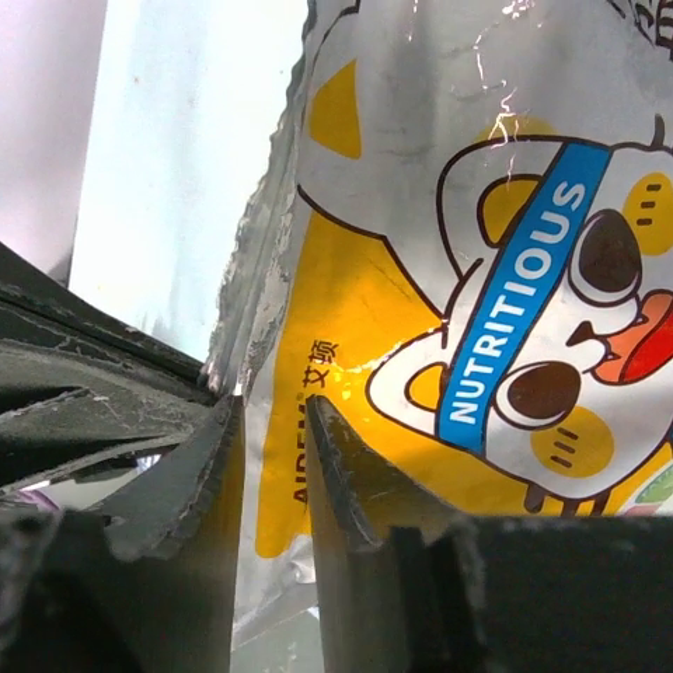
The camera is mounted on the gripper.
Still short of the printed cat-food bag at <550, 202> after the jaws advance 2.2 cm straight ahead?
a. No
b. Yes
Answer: b
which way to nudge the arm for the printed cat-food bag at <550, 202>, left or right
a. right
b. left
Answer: a
